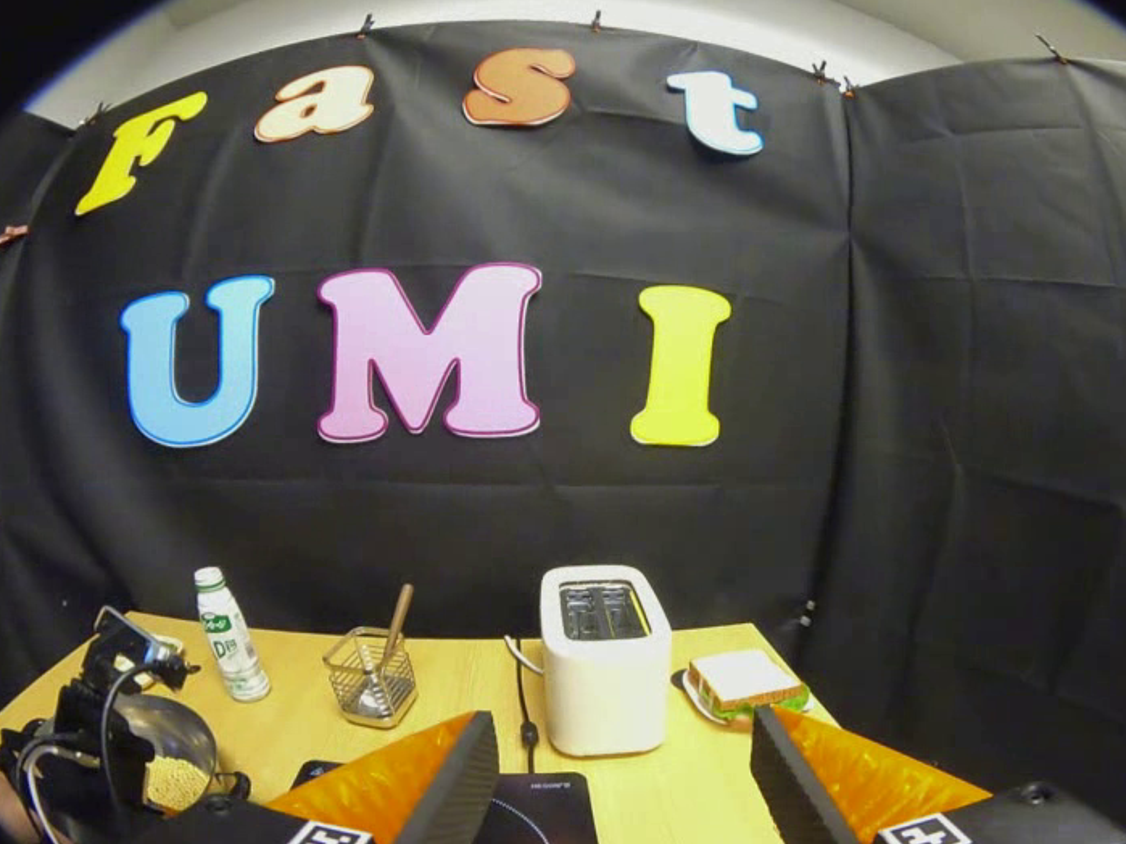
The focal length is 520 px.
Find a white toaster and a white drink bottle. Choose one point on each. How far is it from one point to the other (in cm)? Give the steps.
White toaster: pixel (601, 611), depth ≈ 52.9 cm
White drink bottle: pixel (223, 619), depth ≈ 47.0 cm
Difference in the image plane ≈ 46.8 cm
Depth difference = 52.9 − 47.0 = 5.9 cm
Distance = √(difference in the image plane² + depth difference²) = √(46.8² + 5.9²) = 47.2 cm
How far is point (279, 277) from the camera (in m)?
0.670
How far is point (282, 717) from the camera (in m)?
0.486
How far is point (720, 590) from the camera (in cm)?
98.4
